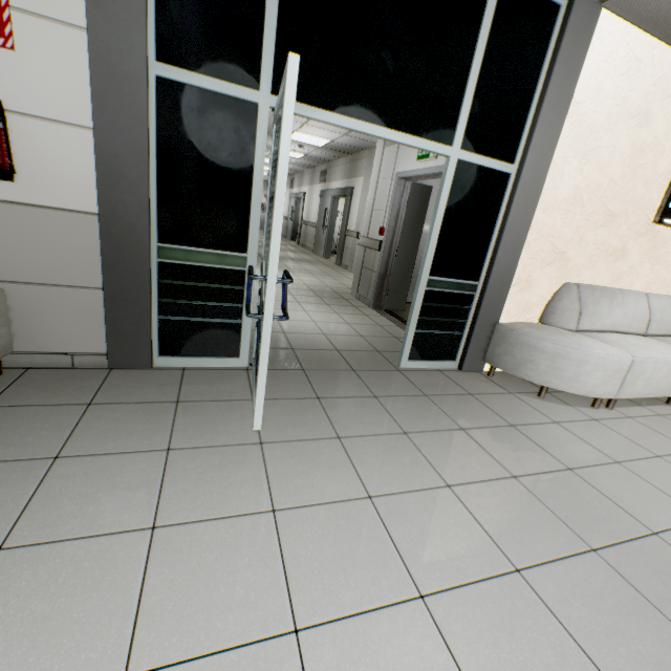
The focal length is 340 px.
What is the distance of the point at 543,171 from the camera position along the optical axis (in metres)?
3.10

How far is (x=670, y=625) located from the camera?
136cm

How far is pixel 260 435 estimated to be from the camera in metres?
2.08

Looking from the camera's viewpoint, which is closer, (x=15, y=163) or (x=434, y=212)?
(x=15, y=163)

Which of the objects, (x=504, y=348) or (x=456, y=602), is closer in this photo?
(x=456, y=602)

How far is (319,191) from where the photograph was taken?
13281 mm

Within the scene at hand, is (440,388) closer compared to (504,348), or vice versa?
(440,388)

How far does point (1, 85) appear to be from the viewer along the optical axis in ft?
6.16

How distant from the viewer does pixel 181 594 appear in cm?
118

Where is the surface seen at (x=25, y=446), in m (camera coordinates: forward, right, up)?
(1.70, -1.57, -0.56)

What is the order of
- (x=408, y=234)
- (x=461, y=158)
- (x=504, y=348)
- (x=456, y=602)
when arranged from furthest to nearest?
(x=408, y=234) → (x=504, y=348) → (x=461, y=158) → (x=456, y=602)

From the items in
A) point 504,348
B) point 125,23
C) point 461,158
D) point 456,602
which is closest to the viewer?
point 456,602

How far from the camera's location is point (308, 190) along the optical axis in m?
14.8

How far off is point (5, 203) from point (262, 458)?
7.25ft

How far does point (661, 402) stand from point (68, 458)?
5410 mm

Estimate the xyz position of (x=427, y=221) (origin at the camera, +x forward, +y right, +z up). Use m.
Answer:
(6.43, 1.76, 2.18)

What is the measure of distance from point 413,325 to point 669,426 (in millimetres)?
2587

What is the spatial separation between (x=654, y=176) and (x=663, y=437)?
2729mm

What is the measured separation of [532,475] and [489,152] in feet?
8.70

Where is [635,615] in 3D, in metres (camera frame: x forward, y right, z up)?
(1.37, 1.23, -1.15)

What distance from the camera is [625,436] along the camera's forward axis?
284cm

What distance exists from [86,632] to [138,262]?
2.05 m

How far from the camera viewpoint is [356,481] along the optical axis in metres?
1.84
